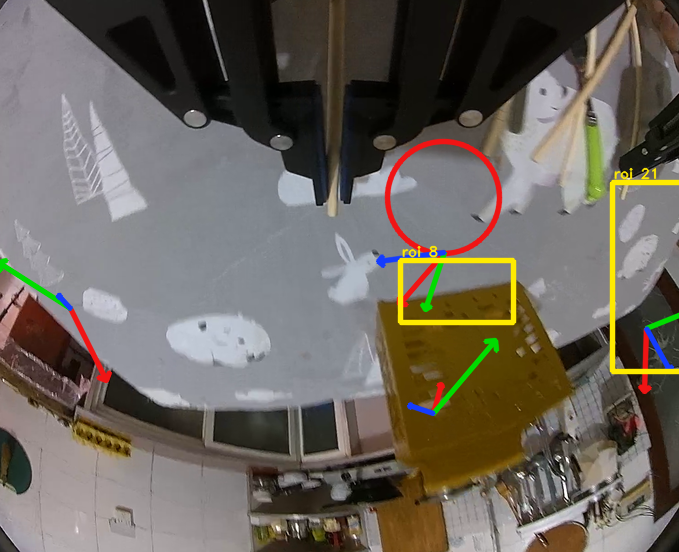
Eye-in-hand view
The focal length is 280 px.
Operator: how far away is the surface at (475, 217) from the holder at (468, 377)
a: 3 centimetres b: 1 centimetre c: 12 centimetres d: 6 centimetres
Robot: c: 12 centimetres
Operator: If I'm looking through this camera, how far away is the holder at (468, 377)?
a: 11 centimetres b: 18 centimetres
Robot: b: 18 centimetres
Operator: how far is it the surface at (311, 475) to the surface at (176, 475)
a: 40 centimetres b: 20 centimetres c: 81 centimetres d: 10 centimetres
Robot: c: 81 centimetres
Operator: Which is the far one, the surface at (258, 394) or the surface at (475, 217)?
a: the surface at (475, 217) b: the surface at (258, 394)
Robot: b: the surface at (258, 394)
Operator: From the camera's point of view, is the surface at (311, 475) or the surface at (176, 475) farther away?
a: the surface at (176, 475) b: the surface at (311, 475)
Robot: b: the surface at (311, 475)
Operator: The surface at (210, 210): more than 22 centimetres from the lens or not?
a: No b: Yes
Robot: a: No
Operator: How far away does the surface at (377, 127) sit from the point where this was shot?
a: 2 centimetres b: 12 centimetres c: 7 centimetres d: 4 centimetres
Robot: c: 7 centimetres
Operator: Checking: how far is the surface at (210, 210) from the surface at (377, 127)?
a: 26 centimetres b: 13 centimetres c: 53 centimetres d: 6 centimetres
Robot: b: 13 centimetres
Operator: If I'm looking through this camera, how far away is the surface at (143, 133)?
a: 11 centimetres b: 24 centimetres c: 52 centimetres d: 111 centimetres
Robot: a: 11 centimetres
